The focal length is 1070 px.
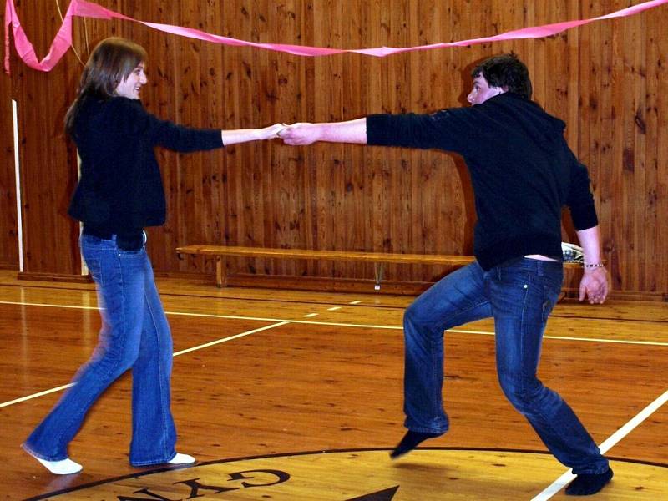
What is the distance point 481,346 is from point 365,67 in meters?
3.45

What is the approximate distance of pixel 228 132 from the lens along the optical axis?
3.94 metres

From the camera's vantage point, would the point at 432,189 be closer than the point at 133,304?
No

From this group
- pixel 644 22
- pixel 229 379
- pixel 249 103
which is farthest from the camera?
pixel 249 103

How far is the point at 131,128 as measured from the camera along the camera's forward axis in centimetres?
376

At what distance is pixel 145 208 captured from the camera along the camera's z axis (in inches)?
151

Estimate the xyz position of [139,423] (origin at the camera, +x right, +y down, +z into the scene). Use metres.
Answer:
(-0.74, 0.66, 4.06)

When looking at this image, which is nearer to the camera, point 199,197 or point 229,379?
point 229,379

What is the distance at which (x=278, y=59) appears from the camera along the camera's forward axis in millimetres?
9625

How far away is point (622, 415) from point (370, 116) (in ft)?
7.11

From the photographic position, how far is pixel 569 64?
27.8 feet

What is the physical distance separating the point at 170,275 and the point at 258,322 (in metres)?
2.80

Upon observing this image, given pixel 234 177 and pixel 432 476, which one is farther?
pixel 234 177

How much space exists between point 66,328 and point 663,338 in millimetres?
4073

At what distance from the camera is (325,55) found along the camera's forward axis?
9.43 metres

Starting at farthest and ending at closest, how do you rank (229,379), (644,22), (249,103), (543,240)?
(249,103), (644,22), (229,379), (543,240)

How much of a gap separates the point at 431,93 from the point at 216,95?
2111 millimetres

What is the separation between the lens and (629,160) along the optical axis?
8.38 metres

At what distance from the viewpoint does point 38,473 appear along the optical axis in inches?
160

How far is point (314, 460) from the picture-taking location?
4.20 meters

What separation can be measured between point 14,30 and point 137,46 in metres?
4.24

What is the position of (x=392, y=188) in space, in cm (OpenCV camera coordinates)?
(50, -54, 927)

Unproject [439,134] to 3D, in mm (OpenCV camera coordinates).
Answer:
(343, -379, 3479)
